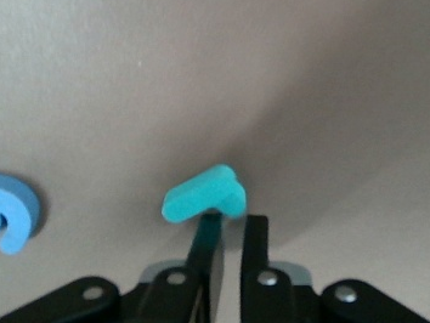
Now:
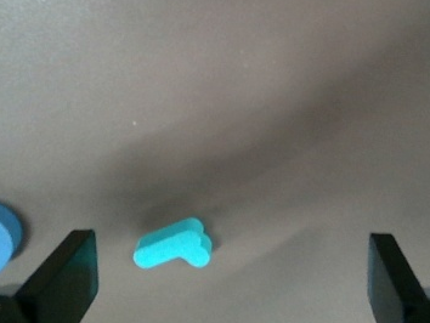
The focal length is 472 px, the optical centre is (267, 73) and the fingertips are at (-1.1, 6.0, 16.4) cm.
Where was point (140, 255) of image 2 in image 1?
[169, 209]
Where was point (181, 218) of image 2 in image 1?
[209, 167]
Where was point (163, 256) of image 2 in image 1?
[195, 208]
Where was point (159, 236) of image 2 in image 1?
[189, 186]
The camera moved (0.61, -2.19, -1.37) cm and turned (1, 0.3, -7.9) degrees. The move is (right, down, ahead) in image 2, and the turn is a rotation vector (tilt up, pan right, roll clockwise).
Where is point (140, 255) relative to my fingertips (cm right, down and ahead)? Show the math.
Same point in image 1: (169, 209)
Lens distortion: small
Corrected for the turn = (169, 209) rotated by (-1, -0.3, 7.9) degrees = (147, 203)
Shift in y = 203 - 255 = -52 px
Pixels from centre = 203 - 73 = 130 px
Depth = (focal length * move down - pixels from centre * move ahead) / shift = (472 * (-2.19) - 130 * (-1.37)) / (-52) = (-1033.68 - (-178.1)) / (-52) = -855.58 / (-52) = 16.5 cm
Right of the camera = (x - centre x) * depth / focal length = (140 - 267) * 16.5 / 472 = -4.4 cm
Down from the camera = (y - centre y) * depth / focal length = (255 - 73) * 16.5 / 472 = 6.4 cm
From the fingertips = (right, down, depth) - fingertips = (-4.4, 6.4, 16.5) - (-1.1, 6.0, 16.4) = (-3.3, 0.4, 0.1) cm
If I closed now, would that point be between the fingertips? maybe
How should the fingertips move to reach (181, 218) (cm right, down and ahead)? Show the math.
Same point in image 1: (209, 167)
Lens distortion: small
Corrected for the turn = (209, 167) rotated by (-1, -0.3, 7.9) degrees = (193, 167)
Shift in y = 167 - 218 = -51 px
Pixels from centre = 167 - 73 = 94 px
Depth = (focal length * move down - pixels from centre * move ahead) / shift = (472 * (-2.19) - 94 * (-1.37)) / (-51) = (-1033.68 - (-128.78)) / (-51) = -904.9 / (-51) = 17.7 cm
Right of the camera = (x - centre x) * depth / focal length = (181 - 267) * 17.7 / 472 = -3.2 cm
Down from the camera = (y - centre y) * depth / focal length = (218 - 73) * 17.7 / 472 = 5.4 cm
From the fingertips = (right, down, depth) - fingertips = (-3.2, 5.4, 17.7) - (-1.1, 6.0, 16.4) = (-2.1, -0.6, 1.3) cm
If I closed now, would that point be between the fingertips? maybe
